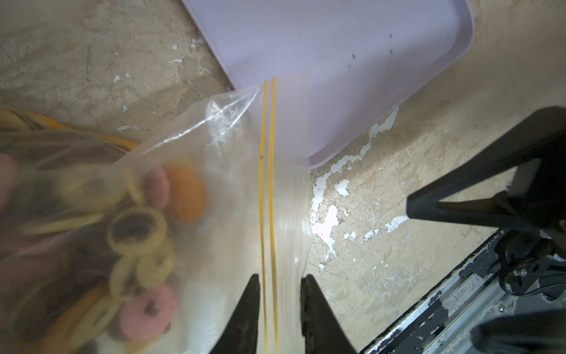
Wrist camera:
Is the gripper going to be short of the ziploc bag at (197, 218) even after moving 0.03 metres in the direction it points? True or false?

True

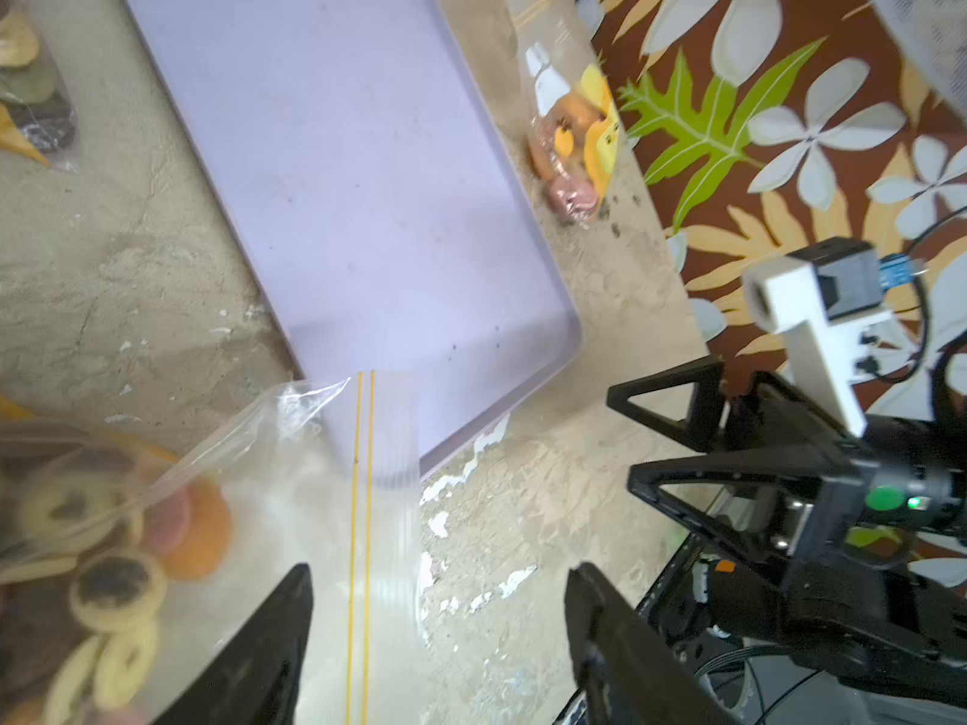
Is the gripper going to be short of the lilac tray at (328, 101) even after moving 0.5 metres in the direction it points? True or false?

False

